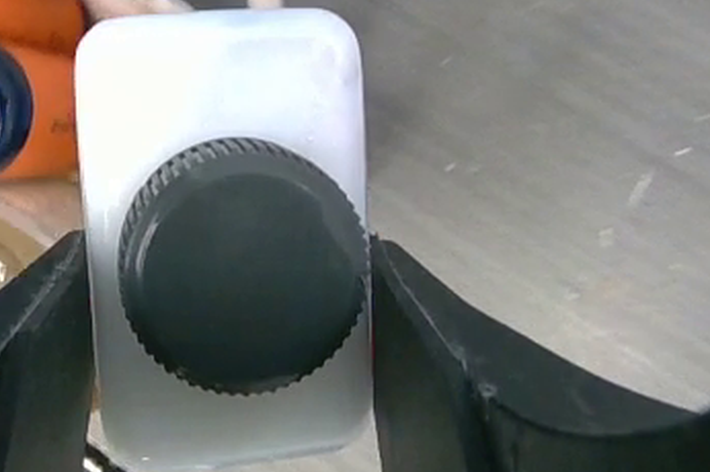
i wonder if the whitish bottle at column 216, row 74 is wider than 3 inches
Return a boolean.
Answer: false
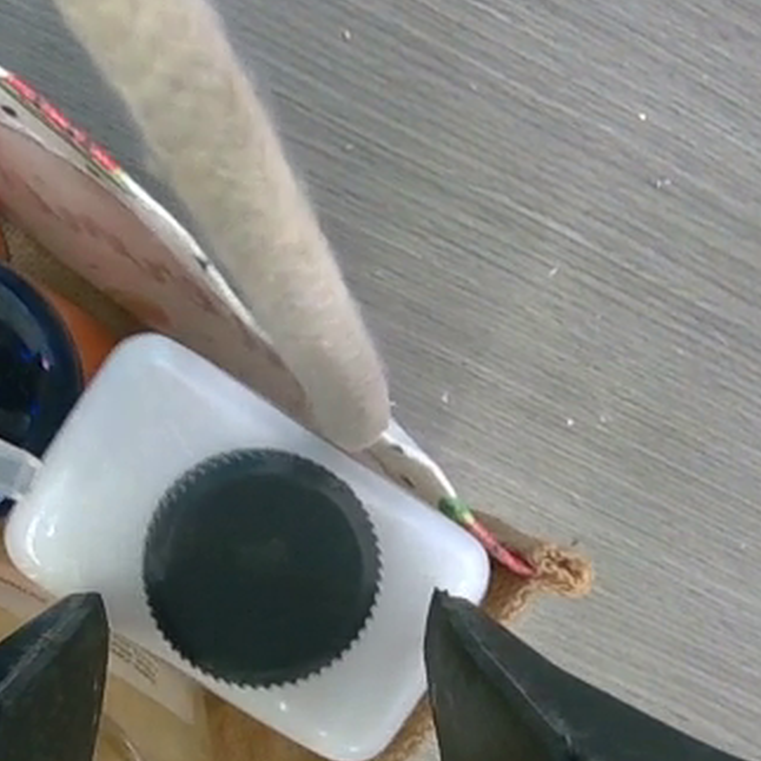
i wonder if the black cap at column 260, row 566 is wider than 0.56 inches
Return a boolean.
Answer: true
